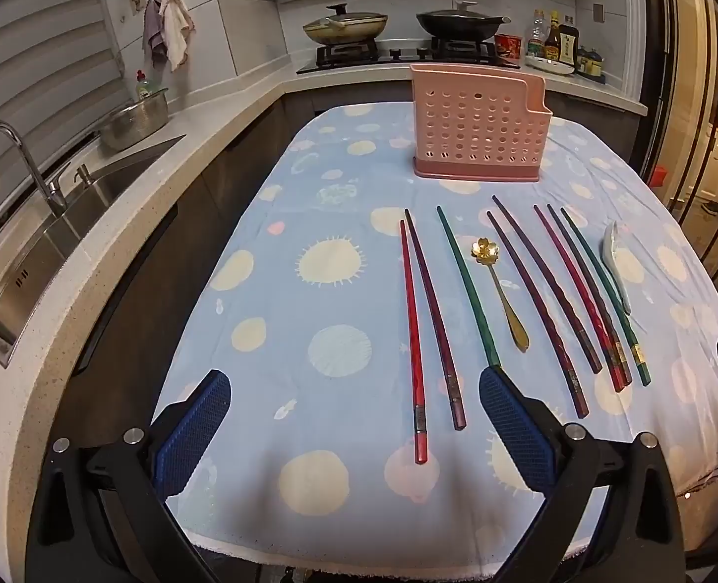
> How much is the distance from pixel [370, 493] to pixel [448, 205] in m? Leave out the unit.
0.301
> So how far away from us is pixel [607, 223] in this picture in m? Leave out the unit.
0.292
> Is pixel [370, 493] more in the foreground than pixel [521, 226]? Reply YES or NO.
YES
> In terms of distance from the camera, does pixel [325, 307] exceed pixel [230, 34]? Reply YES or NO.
NO
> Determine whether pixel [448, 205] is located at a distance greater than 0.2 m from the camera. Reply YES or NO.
YES
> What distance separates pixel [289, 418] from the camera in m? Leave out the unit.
0.201
